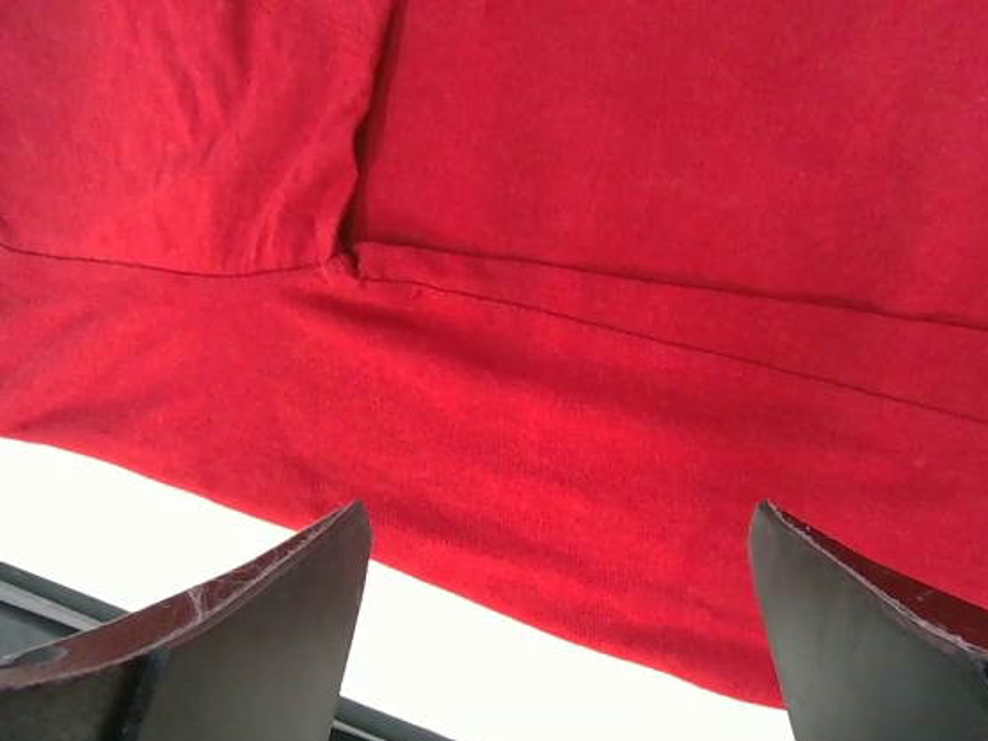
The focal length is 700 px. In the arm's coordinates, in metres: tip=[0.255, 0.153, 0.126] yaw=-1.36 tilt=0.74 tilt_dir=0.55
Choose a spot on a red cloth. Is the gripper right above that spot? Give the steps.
Red cloth: pixel (685, 265)
Going straight down, the gripper lands at: (650, 431)
Error right in the picture ≈ 0.012 m
Error up in the picture ≈ 0.059 m
Picture right, in the arm's axes = (cos(yaw), sin(yaw)) = (cos(-1.36), sin(-1.36)) = (0.209, -0.978)
Picture up, in the arm's axes = (-sin(yaw), cos(yaw)) = (0.978, 0.209)
Move = error right × picture right + error up × picture up = 0.012 × (0.209, -0.978) + 0.059 × (0.978, 0.209) = (0.060, 0.001) m
Target = tip + move = (0.255, 0.153) + (0.060, 0.001) = (0.315, 0.154) m
Distance to move = √(0.060² + 0.001²) = 0.060 m
Lined up (within 0.02 m)? 0.060 ≥ 0.02, so no
